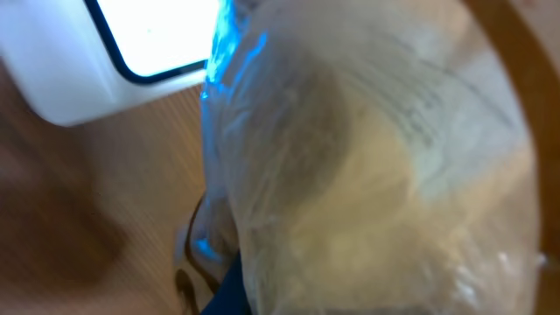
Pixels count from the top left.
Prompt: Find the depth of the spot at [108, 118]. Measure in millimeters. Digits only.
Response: 204

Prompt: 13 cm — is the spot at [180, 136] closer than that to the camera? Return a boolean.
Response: false

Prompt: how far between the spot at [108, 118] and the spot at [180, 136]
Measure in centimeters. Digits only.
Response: 6.2

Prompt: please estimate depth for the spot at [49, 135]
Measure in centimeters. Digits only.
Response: 17.6

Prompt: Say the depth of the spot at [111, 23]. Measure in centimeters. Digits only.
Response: 14.3

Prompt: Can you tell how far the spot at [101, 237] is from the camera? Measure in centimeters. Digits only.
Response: 19.9

